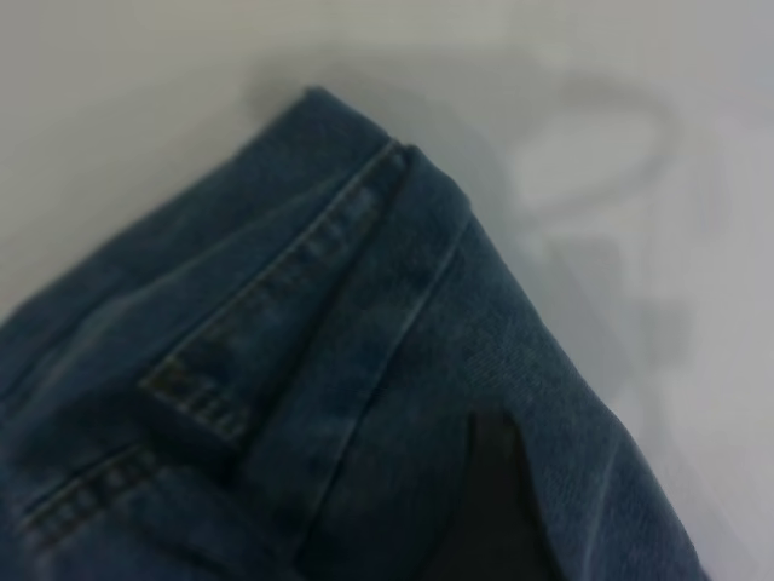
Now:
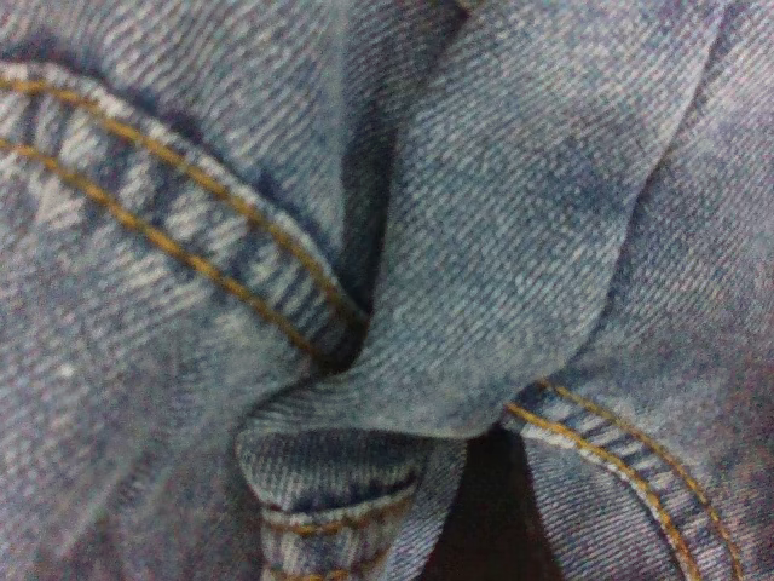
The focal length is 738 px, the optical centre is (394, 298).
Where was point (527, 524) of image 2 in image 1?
on the gripper
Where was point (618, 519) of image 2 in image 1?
out of view
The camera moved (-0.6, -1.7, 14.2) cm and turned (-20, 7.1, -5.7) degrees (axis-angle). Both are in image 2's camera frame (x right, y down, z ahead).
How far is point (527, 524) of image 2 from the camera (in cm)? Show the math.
In image 1: it moves with the camera, so can't triangulate
Estimated depth ≈ 9.0 cm
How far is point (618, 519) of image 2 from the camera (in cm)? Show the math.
In image 1: out of view, so can't triangulate
Estimated depth ≈ 11.7 cm
